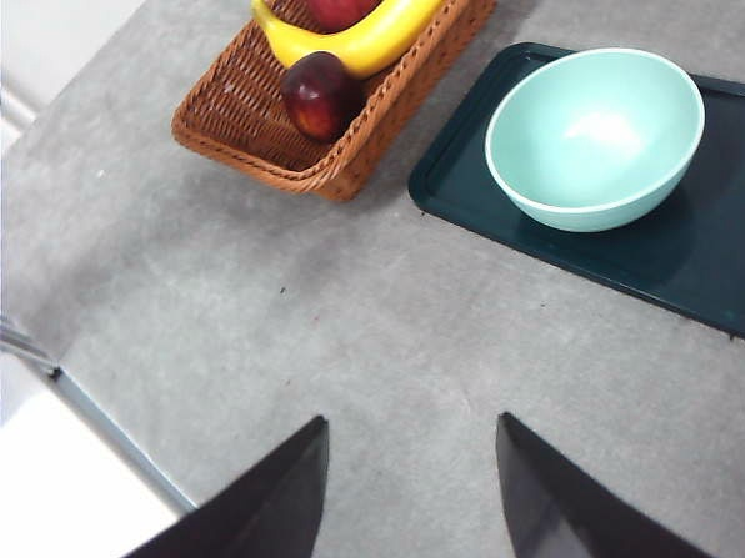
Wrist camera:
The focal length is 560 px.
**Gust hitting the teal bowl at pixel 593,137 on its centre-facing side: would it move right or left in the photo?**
right

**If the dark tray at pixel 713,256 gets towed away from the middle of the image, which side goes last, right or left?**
left

